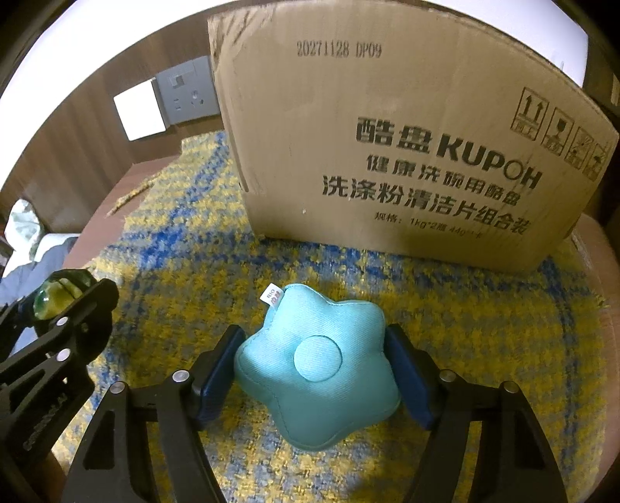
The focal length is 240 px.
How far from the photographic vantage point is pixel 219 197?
0.207 meters

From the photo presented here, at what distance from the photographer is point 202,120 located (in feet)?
0.821

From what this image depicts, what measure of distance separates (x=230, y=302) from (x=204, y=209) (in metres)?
0.101

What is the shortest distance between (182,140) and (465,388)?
39.1 centimetres

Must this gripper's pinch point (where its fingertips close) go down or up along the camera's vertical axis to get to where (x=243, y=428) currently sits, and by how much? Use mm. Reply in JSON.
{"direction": "down", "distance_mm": 50}

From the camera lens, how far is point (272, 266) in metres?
0.158

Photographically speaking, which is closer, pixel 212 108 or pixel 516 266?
pixel 516 266

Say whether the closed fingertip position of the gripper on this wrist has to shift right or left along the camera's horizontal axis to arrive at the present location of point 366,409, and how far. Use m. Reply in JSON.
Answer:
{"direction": "right", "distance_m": 0.020}

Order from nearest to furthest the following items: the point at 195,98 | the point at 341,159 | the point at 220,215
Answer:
the point at 341,159, the point at 220,215, the point at 195,98

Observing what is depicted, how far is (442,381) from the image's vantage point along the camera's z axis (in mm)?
68

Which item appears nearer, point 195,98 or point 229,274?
point 229,274

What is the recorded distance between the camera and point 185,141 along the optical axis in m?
0.272

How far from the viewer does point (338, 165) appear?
0.109 meters

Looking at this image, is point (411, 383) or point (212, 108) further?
point (212, 108)

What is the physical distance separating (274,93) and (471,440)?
0.205 metres

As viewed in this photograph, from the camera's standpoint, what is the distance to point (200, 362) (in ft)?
0.265

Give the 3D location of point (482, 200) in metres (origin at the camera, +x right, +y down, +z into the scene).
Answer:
(0.091, -0.035, 0.103)

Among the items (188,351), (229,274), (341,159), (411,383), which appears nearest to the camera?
(411,383)

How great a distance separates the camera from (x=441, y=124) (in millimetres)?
78

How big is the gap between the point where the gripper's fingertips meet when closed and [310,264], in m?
0.048

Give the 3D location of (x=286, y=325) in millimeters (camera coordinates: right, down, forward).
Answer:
(-12, 26, 103)

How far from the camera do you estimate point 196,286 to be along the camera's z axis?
0.152 metres

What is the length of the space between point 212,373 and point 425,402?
75 millimetres

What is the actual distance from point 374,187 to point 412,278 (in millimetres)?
68

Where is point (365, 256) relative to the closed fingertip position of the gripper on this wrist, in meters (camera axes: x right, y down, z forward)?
(0.034, -0.043, 0.031)

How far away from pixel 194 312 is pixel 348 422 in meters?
0.115

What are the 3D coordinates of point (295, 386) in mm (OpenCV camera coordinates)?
(-8, 49, 89)
